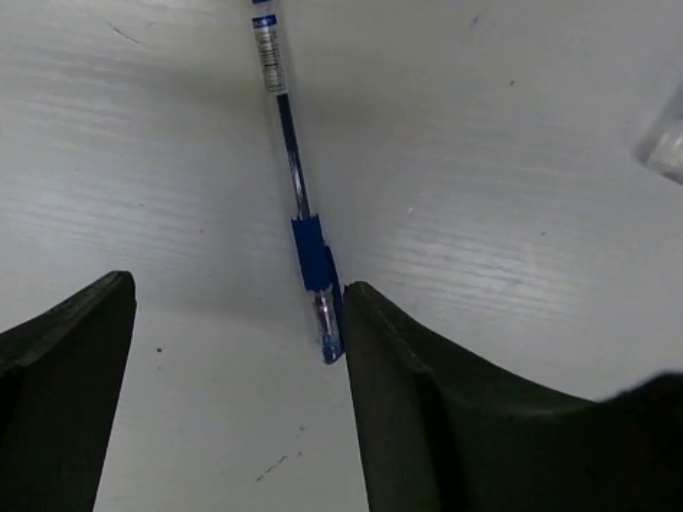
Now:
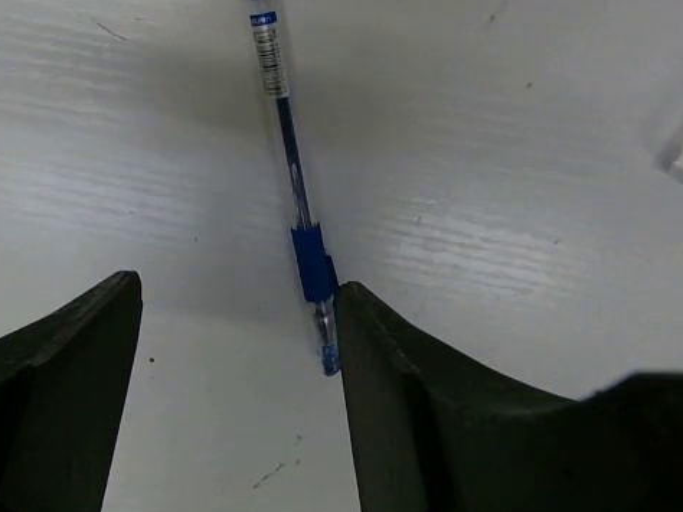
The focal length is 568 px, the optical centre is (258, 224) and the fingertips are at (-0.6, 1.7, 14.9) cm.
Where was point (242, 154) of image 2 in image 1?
[245, 150]
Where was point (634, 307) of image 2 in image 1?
[622, 298]
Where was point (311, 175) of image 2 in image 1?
[310, 169]
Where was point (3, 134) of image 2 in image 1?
[22, 131]
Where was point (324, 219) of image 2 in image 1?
[323, 213]
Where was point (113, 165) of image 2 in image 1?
[124, 160]
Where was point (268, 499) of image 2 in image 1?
[272, 492]
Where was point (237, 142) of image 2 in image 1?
[240, 137]
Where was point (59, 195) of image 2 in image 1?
[74, 189]
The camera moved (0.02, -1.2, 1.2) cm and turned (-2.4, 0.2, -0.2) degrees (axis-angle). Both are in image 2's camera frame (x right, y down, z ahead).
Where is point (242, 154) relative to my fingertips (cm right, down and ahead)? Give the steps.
In image 1: (245, 150)
Lens distortion: small
With the camera's turn undone = (245, 150) rotated by (2.4, -0.2, 0.2) degrees = (243, 126)
Disparity in y = 126 - 154 = -28 px
Pixels from centre = 126 - 224 = -98 px
Depth = (focal length * move down - pixels from centre * move ahead) / disparity = (568 * (-1.2) - (-98) * 1.2) / (-28) = (-681.6 - (-117.6)) / (-28) = -564 / (-28) = 20.1 cm
Right of the camera = (x - centre x) * depth / focal length = (242 - 258) * 20.1 / 568 = -0.6 cm
Down from the camera = (y - centre y) * depth / focal length = (154 - 224) * 20.1 / 568 = -2.5 cm
Offset = (right, down, depth) - fingertips = (-0.6, -2.5, 20.1) - (-0.6, 1.7, 14.9) = (0.0, -4.2, 5.2) cm
Would closing now pinch that exact spot? no
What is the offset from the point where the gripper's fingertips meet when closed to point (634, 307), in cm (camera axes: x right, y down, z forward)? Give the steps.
In image 1: (622, 298)
Lens distortion: small
With the camera's turn undone = (622, 298) rotated by (2.4, -0.2, 0.2) degrees = (617, 275)
Disparity in y = 275 - 307 = -32 px
Pixels from centre = 275 - 224 = 51 px
Depth = (focal length * move down - pixels from centre * move ahead) / disparity = (568 * (-1.2) - 51 * 1.2) / (-32) = (-681.6 - 61.2) / (-32) = -742.8 / (-32) = 23.2 cm
Right of the camera ~ 15.6 cm
Down from the camera ~ 3.5 cm
Offset = (right, down, depth) - fingertips = (15.6, 3.5, 23.2) - (-0.6, 1.7, 14.9) = (16.2, 1.8, 8.3) cm
Would closing now pinch that exact spot? no
